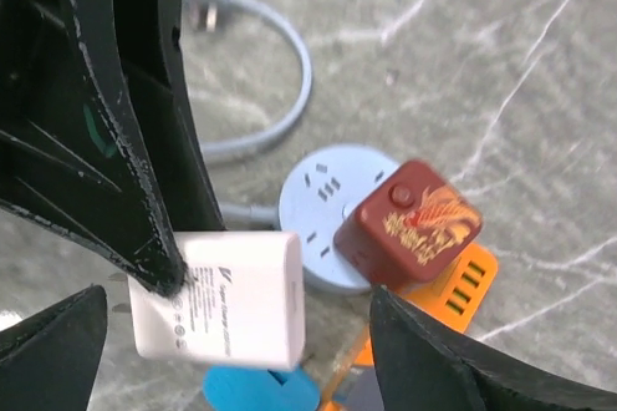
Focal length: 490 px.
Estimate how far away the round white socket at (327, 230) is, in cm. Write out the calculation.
Real span ≈ 10.1 cm
Edge pixels: (314, 286), (348, 144)
Apparent span = sqrt((348 - 314)^2 + (286 - 144)^2) = 146 px
Distance = focal length * real span / apparent span = 490 * 10.1 / 146 = 33.9 cm
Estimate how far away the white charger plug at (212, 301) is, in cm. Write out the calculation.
Real span ≈ 6.1 cm
Edge pixels: (131, 301), (304, 301)
Apparent span = 304 - 131 = 173 px
Distance = focal length * real span / apparent span = 490 * 6.1 / 173 = 17.3 cm
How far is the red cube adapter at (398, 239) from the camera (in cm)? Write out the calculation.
Real span ≈ 7.3 cm
Edge pixels: (363, 275), (452, 186)
Apparent span = sqrt((452 - 363)^2 + (275 - 186)^2) = 126 px
Distance = focal length * real span / apparent span = 490 * 7.3 / 126 = 28.4 cm
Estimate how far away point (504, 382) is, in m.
0.077
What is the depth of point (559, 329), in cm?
34.7
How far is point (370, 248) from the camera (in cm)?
27.4
